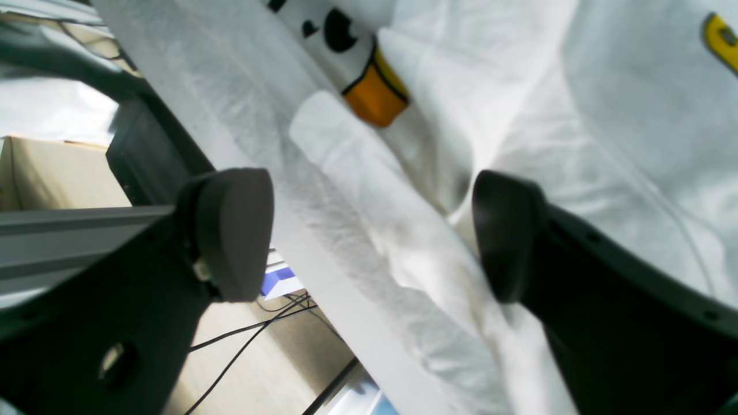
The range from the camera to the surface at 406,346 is 188 mm.
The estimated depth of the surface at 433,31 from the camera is 168 mm.
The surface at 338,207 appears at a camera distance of 203 mm.
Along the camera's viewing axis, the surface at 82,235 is 204 mm out.
